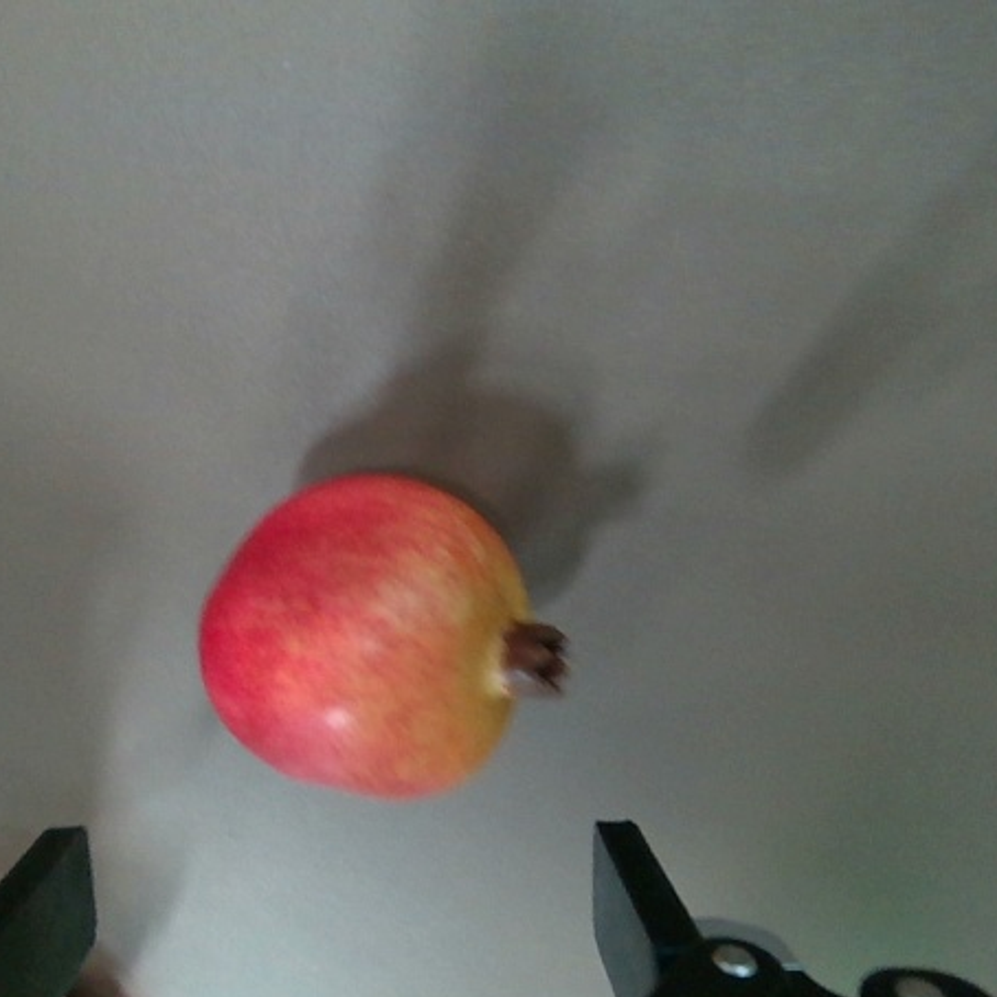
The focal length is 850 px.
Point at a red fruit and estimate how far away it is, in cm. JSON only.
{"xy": [374, 637], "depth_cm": 17.0}
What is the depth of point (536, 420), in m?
0.206
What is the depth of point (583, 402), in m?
0.202
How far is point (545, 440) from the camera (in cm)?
20.8
